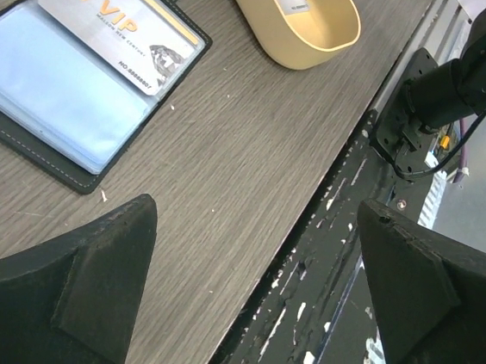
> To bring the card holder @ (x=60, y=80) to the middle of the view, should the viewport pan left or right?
left
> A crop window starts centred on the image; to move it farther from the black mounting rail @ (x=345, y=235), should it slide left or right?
left
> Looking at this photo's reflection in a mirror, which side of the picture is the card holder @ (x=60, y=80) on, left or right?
right
